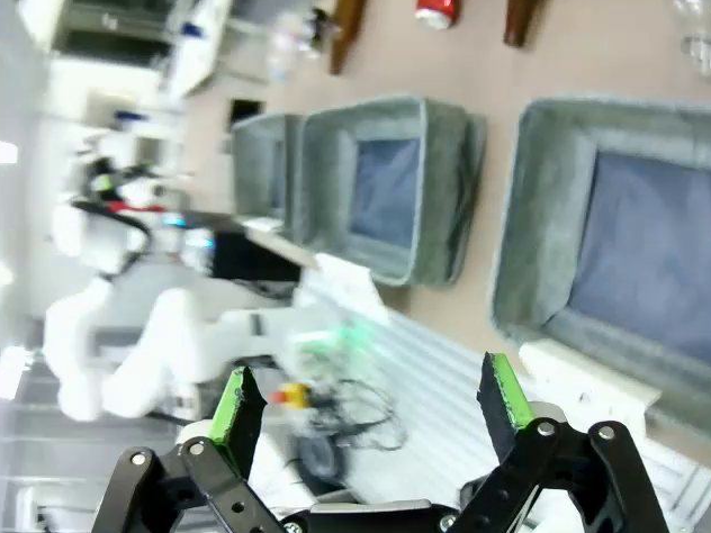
Operator: what is distance between pixel column 9, row 337 and pixel column 219, row 82
A. 6.12 m
B. 3.59 m
Robot: B. 3.59 m
Operator: How far apart are pixel column 140, row 122 and pixel column 440, row 241 in real space, point to point?
A. 5.57 m
B. 8.05 m
Robot: A. 5.57 m
Operator: Where along the depth axis is pixel column 140, row 122, counting from the camera?
A. 3.23 m
B. 4.76 m
C. 2.19 m
Robot: B. 4.76 m
Operator: Tell me the distance between the camera and pixel column 473, row 326.
A. 0.24 m
B. 0.94 m
C. 0.48 m
Robot: C. 0.48 m
Operator: what depth is pixel column 219, row 82 at
A. 2.14 m
B. 3.10 m
C. 4.50 m
Robot: A. 2.14 m
Operator: Which is closer: pixel column 172, row 43, pixel column 43, row 399?
A. pixel column 43, row 399
B. pixel column 172, row 43
Robot: A. pixel column 43, row 399
Operator: Calculate the distance from pixel column 473, row 326 to pixel column 172, row 43.
A. 3.38 m
B. 5.86 m
Robot: B. 5.86 m
